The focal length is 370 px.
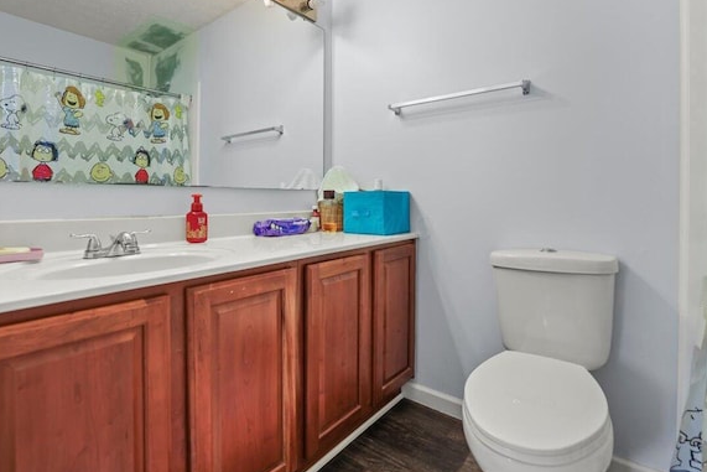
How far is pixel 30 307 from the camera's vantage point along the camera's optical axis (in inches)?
26.0

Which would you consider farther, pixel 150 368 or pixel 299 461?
pixel 299 461

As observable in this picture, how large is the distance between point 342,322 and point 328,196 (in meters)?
0.69

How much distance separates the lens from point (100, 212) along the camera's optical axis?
1236 millimetres

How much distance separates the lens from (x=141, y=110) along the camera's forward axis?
1323 mm

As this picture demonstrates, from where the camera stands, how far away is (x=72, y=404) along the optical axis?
0.71 metres

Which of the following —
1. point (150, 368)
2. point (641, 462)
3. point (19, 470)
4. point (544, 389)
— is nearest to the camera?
point (19, 470)

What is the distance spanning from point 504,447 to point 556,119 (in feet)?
3.80

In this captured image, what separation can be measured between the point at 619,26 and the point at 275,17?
57.7 inches

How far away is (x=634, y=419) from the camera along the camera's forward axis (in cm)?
131

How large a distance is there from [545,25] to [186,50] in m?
1.40

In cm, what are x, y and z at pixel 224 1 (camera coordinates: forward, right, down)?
(155, -55, -101)

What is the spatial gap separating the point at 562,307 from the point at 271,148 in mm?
1407

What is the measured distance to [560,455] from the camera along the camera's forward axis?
0.84m

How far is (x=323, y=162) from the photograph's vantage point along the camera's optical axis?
204 cm

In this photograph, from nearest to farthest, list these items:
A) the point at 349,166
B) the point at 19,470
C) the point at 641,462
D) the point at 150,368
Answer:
1. the point at 19,470
2. the point at 150,368
3. the point at 641,462
4. the point at 349,166

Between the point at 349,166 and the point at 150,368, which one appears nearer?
the point at 150,368

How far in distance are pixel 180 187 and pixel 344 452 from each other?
1237 millimetres

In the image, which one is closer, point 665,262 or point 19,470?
point 19,470

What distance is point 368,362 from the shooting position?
5.00 ft

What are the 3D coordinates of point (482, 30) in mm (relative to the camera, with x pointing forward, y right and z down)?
(1554, 551, -883)

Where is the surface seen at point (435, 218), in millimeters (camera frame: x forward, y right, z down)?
(1719, 382, -83)

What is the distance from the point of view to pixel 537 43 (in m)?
1.43
